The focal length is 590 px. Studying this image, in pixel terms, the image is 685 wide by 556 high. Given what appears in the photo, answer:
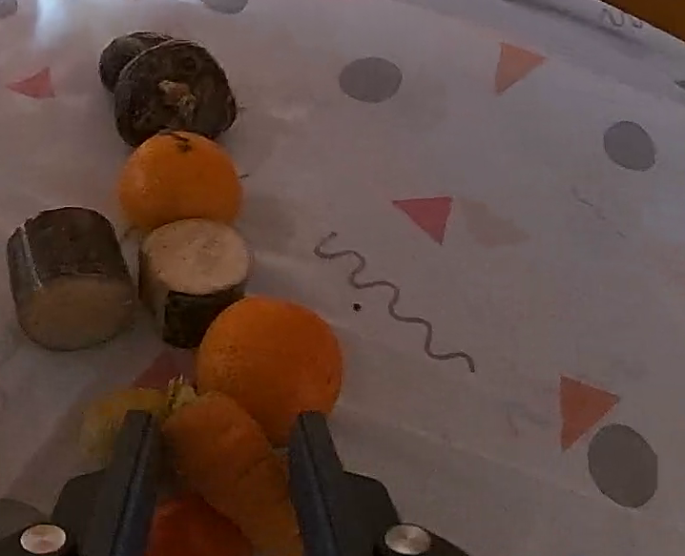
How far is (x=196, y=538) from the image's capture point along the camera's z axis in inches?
4.58

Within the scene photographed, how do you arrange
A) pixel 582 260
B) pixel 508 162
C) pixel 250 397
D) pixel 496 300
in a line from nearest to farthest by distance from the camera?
pixel 250 397 → pixel 496 300 → pixel 582 260 → pixel 508 162

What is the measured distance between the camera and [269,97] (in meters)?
0.258

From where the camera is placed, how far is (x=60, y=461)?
0.451ft

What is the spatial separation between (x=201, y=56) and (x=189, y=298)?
0.366 ft

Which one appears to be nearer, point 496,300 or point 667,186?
point 496,300

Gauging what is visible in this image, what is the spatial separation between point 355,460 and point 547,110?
206mm

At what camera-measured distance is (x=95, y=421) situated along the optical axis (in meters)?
0.138

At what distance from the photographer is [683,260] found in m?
0.244

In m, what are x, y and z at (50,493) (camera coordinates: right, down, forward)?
(-0.073, 0.057, 0.131)

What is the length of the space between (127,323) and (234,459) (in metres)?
0.069

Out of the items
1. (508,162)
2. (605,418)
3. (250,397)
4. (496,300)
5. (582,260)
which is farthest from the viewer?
(508,162)

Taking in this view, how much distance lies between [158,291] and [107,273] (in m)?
0.016

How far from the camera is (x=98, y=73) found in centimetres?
24.6

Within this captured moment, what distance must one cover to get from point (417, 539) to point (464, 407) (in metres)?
0.099

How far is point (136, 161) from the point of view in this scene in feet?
0.595

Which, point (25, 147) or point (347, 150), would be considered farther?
point (347, 150)

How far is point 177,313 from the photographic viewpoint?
0.524 feet

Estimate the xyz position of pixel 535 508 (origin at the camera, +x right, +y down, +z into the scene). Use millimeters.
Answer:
(60, 67, 159)

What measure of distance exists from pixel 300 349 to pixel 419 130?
0.152 metres

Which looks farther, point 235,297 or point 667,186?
point 667,186

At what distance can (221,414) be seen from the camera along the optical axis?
119mm

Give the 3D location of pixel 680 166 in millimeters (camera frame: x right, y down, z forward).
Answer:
(180, -55, 267)
